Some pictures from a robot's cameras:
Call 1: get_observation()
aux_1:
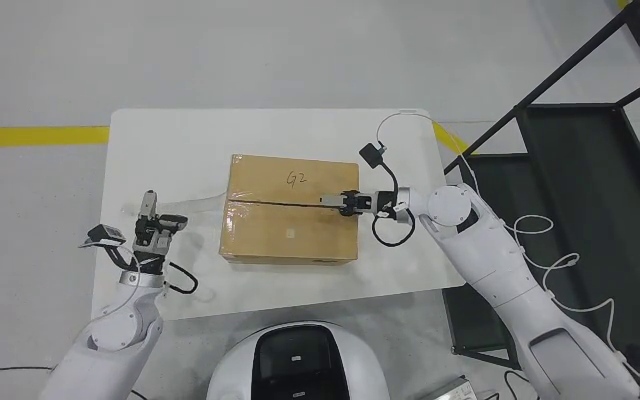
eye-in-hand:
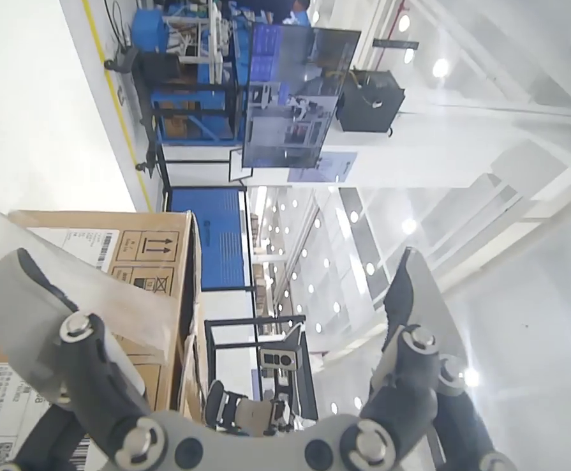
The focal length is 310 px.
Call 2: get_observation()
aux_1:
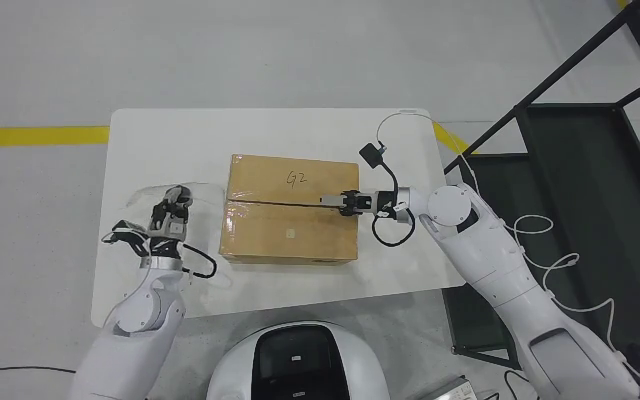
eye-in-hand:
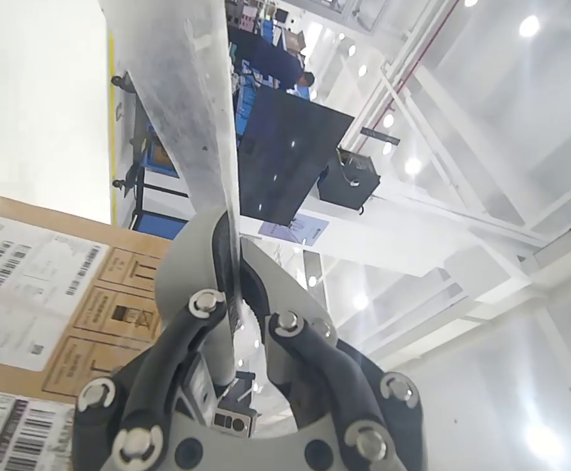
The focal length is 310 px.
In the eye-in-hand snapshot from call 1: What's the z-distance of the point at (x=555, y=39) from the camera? 3.51 meters
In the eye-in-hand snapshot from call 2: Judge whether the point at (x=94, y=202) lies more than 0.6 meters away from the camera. no
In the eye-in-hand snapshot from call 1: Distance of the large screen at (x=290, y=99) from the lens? 2.69 meters
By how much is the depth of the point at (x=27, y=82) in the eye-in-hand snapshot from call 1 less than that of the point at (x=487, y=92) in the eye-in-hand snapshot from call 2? 4.07 meters
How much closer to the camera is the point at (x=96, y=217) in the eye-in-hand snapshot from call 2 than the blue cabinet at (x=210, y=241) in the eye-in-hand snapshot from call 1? 3.25 meters
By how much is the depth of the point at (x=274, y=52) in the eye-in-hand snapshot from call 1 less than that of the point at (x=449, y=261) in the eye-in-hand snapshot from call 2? 2.44 meters
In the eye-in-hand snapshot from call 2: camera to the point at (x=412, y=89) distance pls 5.04 meters
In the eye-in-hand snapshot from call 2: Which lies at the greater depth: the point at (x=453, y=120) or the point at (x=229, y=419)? the point at (x=453, y=120)
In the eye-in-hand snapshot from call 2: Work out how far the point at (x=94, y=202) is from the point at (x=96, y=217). 0.03 meters
